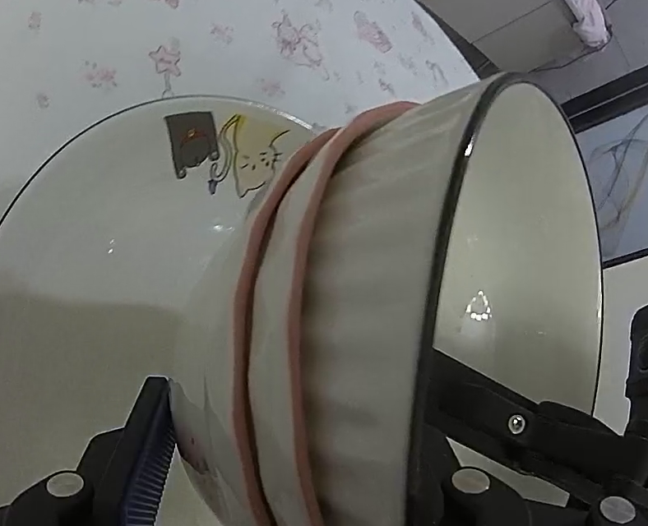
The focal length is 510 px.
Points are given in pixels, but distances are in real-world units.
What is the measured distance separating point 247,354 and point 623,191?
208.3cm

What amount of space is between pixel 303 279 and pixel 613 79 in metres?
2.155

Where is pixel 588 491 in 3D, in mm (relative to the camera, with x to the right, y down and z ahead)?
(66, 55, 103)

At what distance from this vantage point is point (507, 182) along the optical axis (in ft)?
0.407

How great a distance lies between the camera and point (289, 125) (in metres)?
0.193

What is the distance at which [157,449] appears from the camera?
0.309 ft

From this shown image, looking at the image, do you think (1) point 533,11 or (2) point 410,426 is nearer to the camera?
(2) point 410,426

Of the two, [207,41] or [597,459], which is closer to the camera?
[597,459]

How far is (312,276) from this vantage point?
7.6cm

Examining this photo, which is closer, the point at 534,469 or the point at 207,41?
the point at 534,469

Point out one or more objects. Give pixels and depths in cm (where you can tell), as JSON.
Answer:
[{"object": "white plate", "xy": [86, 293]}, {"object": "white ribbed bowl", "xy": [349, 358], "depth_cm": 6.7}]

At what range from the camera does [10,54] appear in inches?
6.47

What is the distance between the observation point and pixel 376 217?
0.073m

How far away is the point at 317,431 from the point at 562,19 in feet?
6.128

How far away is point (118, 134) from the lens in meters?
0.139

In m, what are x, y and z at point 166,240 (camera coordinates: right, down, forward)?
(-0.053, -0.008, 0.163)

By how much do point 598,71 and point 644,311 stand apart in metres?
1.998

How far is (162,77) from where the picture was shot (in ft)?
0.722
